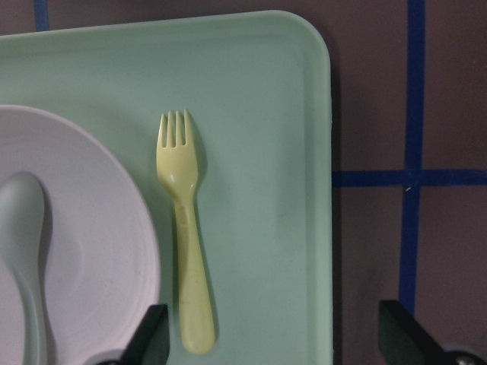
In the end effector's own frame, reaching the grey-green spoon at (20, 192) takes a move of 0.16 m to the left, 0.04 m up and 0.07 m forward.
To line the gripper up with the tray at (249, 74), it should move 0.01 m to the left and 0.12 m up.
The tray at (249, 74) lies ahead of the gripper tips, along the gripper axis, by 0.07 m.
